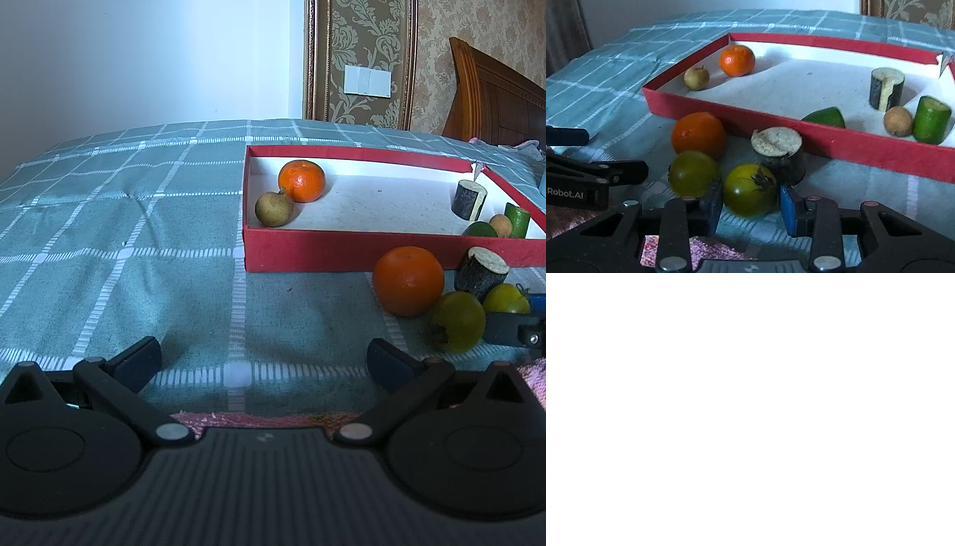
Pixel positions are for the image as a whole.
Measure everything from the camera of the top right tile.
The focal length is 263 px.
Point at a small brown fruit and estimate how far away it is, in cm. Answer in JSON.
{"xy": [696, 78], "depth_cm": 30.0}
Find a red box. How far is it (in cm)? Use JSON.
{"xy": [824, 140], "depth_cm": 18.6}
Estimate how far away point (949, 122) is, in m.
0.20
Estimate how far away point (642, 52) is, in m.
0.50
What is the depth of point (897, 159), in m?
0.17
